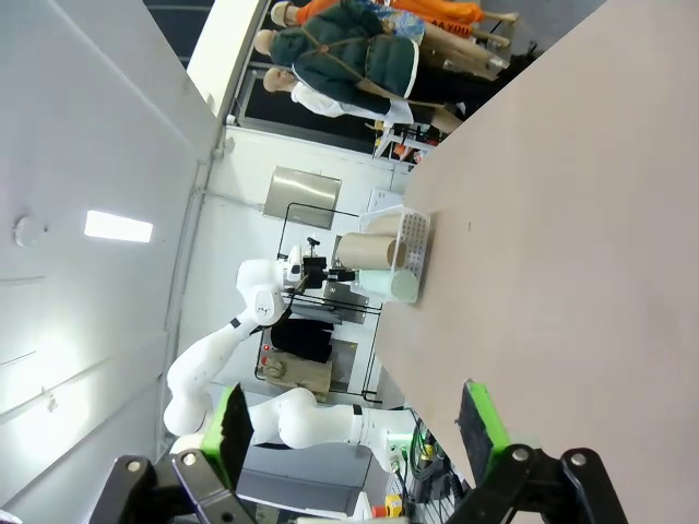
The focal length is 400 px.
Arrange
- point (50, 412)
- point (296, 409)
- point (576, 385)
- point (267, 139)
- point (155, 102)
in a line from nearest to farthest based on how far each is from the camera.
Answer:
point (576, 385), point (296, 409), point (50, 412), point (155, 102), point (267, 139)

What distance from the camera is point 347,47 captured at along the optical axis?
1.793 meters

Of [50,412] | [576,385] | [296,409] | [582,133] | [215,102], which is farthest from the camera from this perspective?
[215,102]

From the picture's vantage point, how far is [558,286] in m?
0.374

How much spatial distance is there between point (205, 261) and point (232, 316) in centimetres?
66.6

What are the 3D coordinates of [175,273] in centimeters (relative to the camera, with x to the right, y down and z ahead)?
(-186.3, -3.3, 392.5)

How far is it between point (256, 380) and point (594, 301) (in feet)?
13.560

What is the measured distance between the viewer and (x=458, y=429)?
531 mm

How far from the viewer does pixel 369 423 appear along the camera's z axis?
103.5 centimetres

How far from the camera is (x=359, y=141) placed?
4179 mm

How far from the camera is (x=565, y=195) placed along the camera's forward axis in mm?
386

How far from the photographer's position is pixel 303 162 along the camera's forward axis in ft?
13.719

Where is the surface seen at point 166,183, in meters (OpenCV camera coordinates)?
(-1.622, -0.812, 3.165)

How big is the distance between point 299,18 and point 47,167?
1562 mm

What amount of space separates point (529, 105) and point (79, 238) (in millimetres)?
2449

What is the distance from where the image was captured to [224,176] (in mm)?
4150

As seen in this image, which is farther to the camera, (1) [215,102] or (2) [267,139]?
(2) [267,139]

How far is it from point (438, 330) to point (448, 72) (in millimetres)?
1751

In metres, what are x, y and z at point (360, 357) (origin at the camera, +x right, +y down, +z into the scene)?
(0.101, 0.886, 4.299)

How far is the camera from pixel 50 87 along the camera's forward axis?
1341mm

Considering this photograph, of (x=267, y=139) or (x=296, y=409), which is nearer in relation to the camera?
(x=296, y=409)

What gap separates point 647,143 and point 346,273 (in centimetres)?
82.8

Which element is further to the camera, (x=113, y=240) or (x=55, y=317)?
(x=113, y=240)
